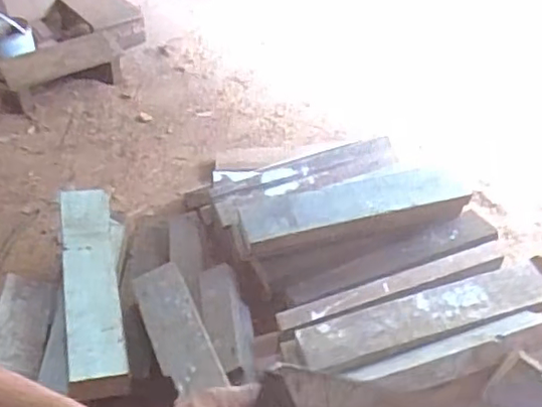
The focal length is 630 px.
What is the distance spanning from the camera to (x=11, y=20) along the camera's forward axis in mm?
2055

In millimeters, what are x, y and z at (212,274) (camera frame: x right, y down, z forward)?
(-135, 164, 1460)

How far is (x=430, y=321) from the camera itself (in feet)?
4.345

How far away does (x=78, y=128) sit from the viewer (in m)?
1.997

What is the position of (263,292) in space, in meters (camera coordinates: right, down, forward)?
(-0.017, 0.208, 1.478)

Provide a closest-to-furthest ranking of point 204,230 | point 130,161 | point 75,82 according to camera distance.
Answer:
point 204,230 → point 130,161 → point 75,82

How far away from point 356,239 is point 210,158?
23.66 inches

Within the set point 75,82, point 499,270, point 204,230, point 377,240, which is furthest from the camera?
point 75,82

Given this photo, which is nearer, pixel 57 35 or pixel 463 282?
pixel 463 282

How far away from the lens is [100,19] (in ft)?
7.212

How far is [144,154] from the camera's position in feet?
6.264

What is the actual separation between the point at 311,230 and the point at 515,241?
0.641m

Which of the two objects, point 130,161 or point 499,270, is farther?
point 130,161

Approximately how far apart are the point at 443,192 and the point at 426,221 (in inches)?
3.81

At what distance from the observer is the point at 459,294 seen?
1.340m

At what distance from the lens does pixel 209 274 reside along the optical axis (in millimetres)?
1463

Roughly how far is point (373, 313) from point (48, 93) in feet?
4.748

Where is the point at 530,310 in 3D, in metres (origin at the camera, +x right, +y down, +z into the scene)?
(0.527, 0.218, 1.312)

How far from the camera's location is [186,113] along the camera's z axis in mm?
1999

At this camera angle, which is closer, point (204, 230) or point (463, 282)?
point (463, 282)

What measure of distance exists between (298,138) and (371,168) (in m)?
0.397

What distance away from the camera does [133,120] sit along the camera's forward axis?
2049 millimetres

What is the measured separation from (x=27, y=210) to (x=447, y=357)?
1211 millimetres
